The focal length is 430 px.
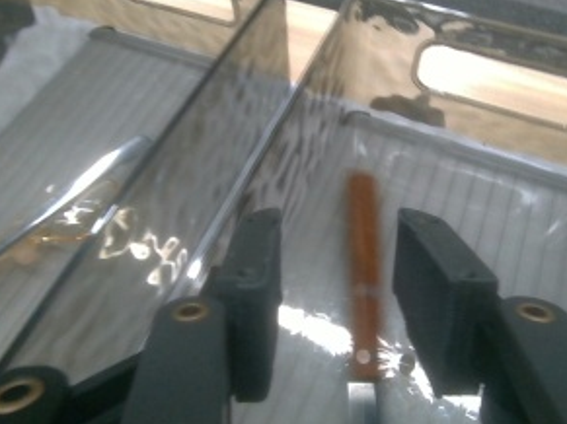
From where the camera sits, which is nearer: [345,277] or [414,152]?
[345,277]

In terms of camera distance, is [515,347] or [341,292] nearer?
[515,347]

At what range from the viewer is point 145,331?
190 mm

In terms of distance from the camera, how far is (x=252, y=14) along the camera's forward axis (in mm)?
185

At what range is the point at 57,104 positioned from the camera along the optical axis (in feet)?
0.880

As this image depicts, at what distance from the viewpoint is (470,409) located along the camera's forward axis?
0.171m

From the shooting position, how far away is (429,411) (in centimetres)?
17.2

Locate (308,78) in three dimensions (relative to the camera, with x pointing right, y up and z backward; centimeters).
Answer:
(1.0, 5.4, -17.0)

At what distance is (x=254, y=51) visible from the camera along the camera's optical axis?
0.646ft

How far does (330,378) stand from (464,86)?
15.2 centimetres

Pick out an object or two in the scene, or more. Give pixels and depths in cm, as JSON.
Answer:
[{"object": "wooden-handled knife", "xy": [363, 263], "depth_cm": 20.5}]

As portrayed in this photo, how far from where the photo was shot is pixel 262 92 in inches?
8.71

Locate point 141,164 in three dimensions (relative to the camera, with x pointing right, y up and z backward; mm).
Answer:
(-50, 17, -151)

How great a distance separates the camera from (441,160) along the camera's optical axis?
0.750 feet

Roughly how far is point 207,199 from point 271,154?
5.9cm

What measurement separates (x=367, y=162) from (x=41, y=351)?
0.563ft

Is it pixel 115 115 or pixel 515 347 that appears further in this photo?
pixel 115 115

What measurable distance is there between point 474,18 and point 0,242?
0.243 m
